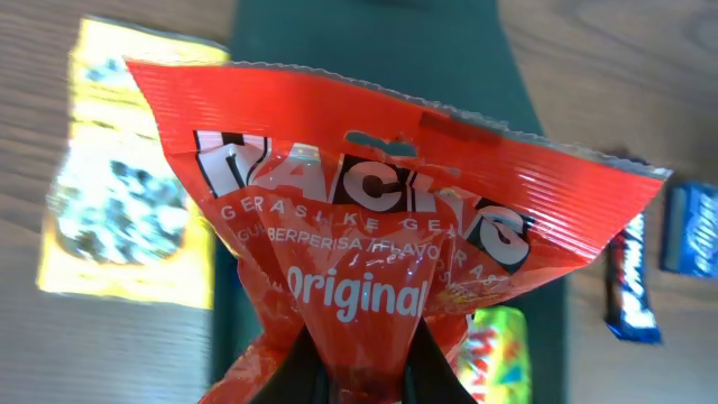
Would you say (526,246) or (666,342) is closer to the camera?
(526,246)

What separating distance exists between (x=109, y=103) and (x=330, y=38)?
0.137 m

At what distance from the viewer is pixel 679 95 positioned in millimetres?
327

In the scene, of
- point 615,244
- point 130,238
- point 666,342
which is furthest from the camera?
point 666,342

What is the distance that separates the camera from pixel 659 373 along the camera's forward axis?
30.9 cm

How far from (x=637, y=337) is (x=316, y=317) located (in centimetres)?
32.1

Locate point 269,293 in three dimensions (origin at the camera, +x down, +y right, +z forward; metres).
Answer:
(0.022, -0.022, 0.087)

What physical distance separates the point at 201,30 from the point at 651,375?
0.448m

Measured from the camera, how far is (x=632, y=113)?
31.5cm

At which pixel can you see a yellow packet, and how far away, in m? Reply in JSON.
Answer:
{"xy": [123, 178], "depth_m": 0.204}

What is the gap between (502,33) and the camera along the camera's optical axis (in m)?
0.284

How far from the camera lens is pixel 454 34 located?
0.269m

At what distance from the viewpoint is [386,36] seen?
0.253m

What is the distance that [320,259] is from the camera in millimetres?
77

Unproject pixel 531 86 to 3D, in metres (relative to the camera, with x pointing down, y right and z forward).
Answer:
(-0.095, 0.139, 0.296)

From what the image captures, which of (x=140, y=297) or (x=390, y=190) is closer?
(x=390, y=190)

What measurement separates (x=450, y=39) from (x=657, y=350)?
1.032 feet

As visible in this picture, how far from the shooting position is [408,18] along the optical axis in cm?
26.6

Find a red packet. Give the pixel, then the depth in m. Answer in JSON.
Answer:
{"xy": [370, 213], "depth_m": 0.084}
